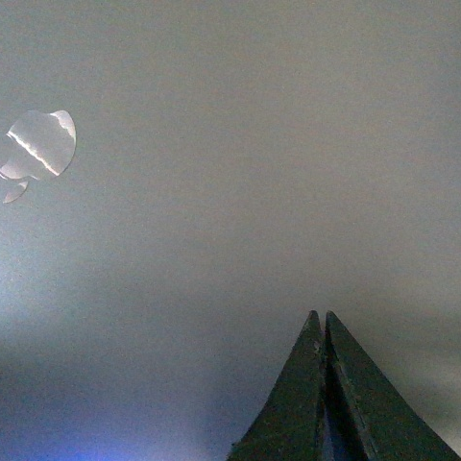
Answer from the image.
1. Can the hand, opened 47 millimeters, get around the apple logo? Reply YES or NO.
YES
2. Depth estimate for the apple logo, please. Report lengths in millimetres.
116 millimeters
